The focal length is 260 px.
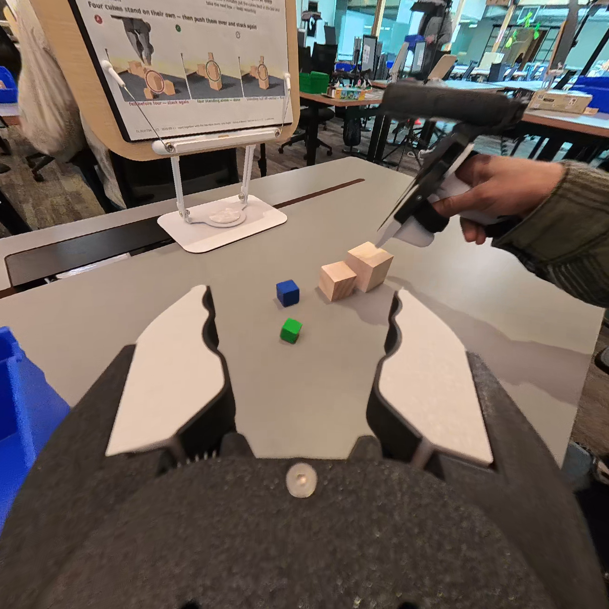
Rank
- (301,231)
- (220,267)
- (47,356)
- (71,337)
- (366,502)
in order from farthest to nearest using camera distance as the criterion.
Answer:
(301,231), (220,267), (71,337), (47,356), (366,502)

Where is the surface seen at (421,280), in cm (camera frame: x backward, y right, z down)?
(-43.3, 19.9, -4.0)

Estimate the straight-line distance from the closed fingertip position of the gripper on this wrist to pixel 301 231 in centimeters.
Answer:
40.1

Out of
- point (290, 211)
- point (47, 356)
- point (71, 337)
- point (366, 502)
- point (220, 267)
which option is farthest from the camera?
point (290, 211)

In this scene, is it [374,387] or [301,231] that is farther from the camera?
[301,231]

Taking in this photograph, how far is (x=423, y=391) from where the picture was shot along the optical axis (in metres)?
0.07

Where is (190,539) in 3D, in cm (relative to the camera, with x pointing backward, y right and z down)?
(-4.2, -1.9, 3.8)

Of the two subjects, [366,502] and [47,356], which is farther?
[47,356]

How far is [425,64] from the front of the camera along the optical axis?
2834 millimetres

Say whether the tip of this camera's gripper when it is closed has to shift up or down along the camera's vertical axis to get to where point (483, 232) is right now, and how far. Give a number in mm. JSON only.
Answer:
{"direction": "up", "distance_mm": 74}

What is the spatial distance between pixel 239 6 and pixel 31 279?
18.99 inches

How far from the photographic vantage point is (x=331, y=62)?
3.69 metres

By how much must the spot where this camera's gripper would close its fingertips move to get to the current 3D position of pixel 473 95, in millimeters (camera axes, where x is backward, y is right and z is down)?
(-92, 156, -183)

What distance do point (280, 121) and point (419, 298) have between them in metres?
0.39

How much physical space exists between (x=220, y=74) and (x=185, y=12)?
65 millimetres

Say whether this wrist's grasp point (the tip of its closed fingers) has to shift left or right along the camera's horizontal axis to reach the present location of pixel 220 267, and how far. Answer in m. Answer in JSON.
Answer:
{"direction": "left", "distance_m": 0.137}

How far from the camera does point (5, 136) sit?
307.0 centimetres

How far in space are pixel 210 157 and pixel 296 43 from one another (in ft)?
2.57

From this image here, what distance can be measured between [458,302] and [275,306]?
0.933 feet

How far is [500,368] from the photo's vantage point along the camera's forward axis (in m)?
0.32

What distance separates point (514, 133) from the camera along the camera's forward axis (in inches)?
57.23

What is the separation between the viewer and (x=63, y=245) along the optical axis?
1.423 ft

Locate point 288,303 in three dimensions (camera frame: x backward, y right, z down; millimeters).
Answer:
(-367, -23, -1)

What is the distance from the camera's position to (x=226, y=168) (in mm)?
1145

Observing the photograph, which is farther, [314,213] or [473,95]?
[314,213]

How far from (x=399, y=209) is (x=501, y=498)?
29.1cm

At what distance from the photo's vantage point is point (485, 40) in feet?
15.58
